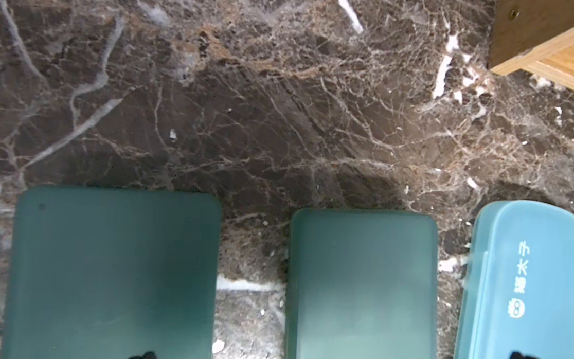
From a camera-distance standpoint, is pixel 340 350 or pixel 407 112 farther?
pixel 407 112

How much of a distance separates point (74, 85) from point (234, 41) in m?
0.07

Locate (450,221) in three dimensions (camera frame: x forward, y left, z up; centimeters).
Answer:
(18.5, -9.4, -2.2)

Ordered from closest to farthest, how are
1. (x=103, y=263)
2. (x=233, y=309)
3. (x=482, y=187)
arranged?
(x=103, y=263), (x=233, y=309), (x=482, y=187)

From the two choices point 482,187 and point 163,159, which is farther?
point 482,187

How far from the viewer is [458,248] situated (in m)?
0.18

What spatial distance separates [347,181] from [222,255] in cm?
7.0

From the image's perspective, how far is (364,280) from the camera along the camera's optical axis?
15.0 cm

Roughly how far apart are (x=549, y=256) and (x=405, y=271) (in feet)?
0.30

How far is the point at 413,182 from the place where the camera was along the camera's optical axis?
184 millimetres

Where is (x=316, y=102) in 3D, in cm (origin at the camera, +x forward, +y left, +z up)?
(17.9, -1.6, 3.8)

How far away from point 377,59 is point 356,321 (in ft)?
0.42

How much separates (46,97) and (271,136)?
9.5 centimetres

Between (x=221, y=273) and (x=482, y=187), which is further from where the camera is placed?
(x=482, y=187)

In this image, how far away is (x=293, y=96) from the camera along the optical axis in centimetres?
17.8

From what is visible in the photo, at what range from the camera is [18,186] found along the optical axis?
16.1 centimetres

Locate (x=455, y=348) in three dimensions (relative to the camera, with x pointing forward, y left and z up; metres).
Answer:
(0.180, -0.094, -0.088)

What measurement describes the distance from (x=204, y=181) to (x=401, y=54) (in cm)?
12.3

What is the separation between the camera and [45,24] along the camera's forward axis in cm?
16.6

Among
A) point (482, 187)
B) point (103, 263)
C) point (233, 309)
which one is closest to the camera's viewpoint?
point (103, 263)

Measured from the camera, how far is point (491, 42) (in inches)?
7.64

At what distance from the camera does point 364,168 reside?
0.18 m

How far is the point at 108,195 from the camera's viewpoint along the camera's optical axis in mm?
140
